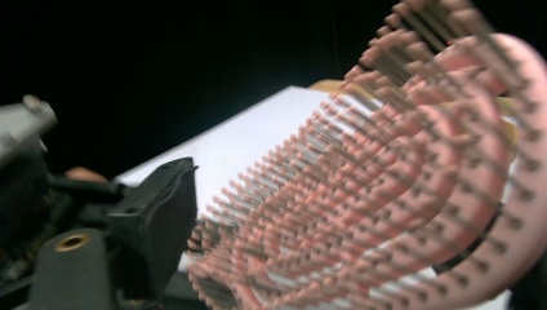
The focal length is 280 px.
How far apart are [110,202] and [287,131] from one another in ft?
1.037

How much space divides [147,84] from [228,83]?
34.5cm

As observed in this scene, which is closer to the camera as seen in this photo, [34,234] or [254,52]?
[34,234]

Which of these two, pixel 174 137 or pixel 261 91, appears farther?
pixel 261 91

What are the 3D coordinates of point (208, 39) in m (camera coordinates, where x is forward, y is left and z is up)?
(1.148, 0.265, 0.473)

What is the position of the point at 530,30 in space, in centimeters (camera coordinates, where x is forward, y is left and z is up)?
(122.7, -113.2, 54.6)

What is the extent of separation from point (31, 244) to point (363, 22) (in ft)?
4.695

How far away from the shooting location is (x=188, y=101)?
3.841 ft

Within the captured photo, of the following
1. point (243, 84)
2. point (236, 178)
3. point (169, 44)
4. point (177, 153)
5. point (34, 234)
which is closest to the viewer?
point (34, 234)

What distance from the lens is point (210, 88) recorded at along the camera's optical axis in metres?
1.212

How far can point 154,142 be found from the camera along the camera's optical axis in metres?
1.138

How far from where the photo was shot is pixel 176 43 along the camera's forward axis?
1077 millimetres

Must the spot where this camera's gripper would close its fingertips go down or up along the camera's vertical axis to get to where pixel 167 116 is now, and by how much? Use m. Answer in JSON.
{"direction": "up", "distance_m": 0.160}

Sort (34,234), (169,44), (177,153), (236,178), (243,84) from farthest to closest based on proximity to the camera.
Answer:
(243,84), (169,44), (177,153), (236,178), (34,234)

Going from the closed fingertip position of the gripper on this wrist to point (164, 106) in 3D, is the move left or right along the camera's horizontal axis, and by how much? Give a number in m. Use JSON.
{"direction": "left", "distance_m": 0.442}

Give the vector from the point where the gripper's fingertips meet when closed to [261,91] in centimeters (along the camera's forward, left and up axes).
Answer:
(125.7, 6.5, 31.7)

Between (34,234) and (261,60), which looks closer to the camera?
(34,234)

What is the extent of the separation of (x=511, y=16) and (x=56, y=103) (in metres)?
1.892

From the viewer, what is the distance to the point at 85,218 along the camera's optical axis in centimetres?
14.4

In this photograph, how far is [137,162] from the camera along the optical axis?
3.693ft

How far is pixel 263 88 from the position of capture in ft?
4.494

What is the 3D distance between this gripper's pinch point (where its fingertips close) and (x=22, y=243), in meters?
0.129

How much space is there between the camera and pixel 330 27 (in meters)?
1.315

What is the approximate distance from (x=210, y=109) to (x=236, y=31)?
0.352 meters

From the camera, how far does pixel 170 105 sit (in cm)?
113.3

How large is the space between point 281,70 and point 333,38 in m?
0.287

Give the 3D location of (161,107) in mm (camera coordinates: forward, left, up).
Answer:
(1115, 442, 187)
